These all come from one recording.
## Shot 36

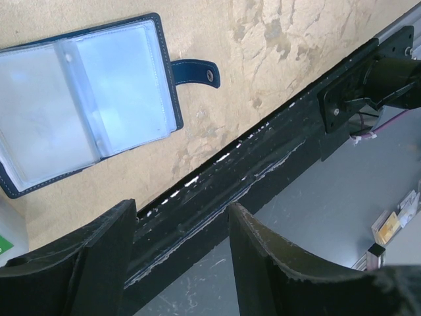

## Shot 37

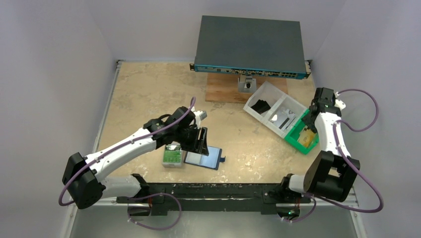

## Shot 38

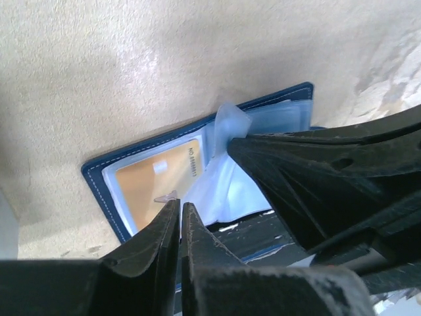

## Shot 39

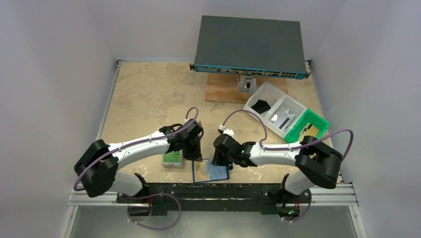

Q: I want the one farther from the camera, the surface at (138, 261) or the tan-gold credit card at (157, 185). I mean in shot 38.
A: The tan-gold credit card at (157, 185)
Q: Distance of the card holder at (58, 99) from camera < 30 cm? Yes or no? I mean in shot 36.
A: Yes
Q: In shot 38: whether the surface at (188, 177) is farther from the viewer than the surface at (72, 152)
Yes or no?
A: Yes
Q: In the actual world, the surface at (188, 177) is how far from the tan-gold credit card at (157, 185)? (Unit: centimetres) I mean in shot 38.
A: 2.2 cm
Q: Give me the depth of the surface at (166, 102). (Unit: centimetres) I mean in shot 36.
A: 24.5 cm
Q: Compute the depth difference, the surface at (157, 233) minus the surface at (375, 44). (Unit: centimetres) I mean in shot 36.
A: -9.4 cm
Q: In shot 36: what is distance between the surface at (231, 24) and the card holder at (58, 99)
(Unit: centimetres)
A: 16.9 cm
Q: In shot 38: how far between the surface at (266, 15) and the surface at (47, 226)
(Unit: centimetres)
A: 18.0 cm
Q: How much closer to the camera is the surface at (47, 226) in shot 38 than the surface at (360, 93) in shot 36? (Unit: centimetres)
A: 23.0 cm
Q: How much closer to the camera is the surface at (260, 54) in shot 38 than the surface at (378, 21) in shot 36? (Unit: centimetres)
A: 22.9 cm
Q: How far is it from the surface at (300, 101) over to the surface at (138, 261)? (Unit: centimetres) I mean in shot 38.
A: 15.6 cm
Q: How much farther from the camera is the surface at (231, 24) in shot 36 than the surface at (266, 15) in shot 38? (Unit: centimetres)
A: 11.4 cm
